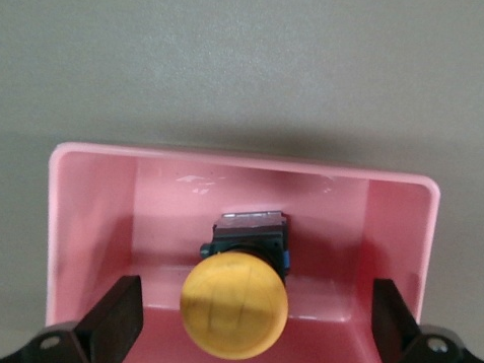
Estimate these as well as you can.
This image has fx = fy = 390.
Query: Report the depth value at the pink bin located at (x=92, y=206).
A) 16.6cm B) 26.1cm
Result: A) 16.6cm
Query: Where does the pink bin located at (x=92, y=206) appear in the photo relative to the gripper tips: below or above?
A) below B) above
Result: B) above
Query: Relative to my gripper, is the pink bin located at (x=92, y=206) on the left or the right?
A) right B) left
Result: B) left
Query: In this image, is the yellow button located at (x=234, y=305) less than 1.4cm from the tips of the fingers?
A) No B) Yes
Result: A) No
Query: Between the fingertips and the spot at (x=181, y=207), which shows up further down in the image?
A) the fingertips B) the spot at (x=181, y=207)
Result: A) the fingertips
